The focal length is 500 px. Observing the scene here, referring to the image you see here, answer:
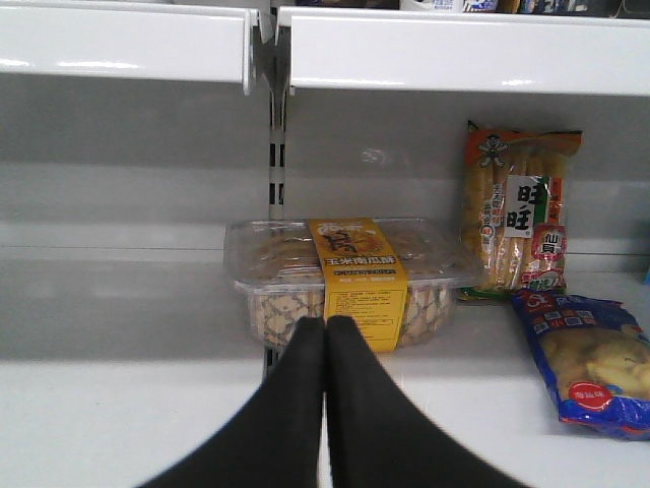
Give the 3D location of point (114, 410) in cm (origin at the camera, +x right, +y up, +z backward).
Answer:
(-16.8, -14.3, -40.0)

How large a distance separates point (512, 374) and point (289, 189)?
0.32 metres

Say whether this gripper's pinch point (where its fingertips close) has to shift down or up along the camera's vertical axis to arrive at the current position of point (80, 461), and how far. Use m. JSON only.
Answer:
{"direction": "down", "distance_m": 0.132}

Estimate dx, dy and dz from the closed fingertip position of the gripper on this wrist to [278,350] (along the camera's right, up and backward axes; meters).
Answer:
(-0.044, -0.084, -0.351)

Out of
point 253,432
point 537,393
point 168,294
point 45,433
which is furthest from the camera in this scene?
point 168,294

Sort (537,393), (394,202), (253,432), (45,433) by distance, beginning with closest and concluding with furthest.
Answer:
(253,432)
(45,433)
(537,393)
(394,202)

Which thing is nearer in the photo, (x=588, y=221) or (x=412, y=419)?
(x=412, y=419)

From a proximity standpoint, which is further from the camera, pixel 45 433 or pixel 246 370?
pixel 246 370

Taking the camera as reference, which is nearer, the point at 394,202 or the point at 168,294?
the point at 168,294

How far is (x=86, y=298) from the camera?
55.2 cm

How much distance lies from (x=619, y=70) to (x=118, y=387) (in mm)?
416

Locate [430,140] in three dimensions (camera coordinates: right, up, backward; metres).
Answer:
(0.124, 0.106, -0.598)

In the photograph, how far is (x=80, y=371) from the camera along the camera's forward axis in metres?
0.44

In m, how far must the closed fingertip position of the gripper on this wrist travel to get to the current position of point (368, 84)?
0.12

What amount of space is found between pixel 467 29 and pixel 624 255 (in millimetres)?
589

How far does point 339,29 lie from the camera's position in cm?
20.0

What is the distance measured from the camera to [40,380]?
0.43 metres

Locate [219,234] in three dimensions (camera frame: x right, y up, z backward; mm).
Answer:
(-134, -6, -631)

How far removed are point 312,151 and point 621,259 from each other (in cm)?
43.5

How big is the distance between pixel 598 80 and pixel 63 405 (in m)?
0.43

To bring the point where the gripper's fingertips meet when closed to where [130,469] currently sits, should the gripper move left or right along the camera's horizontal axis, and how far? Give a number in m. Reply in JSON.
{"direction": "left", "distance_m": 0.135}

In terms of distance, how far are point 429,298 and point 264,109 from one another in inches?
11.24

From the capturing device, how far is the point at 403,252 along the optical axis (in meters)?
0.48

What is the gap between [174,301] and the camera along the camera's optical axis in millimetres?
554

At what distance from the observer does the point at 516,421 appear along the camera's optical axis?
405 millimetres

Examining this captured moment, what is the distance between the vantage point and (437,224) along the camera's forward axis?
56.5 centimetres

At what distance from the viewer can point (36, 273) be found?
0.59 m
